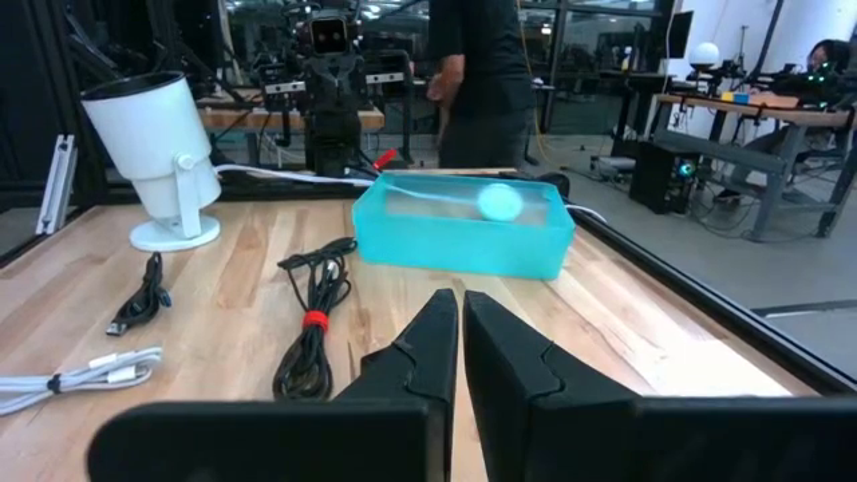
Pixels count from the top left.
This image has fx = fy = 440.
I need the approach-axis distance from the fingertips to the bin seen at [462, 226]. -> 34.9cm
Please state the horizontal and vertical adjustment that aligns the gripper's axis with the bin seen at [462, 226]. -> 2.7cm right; 9.5cm down
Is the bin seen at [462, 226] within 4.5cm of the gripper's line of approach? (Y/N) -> N
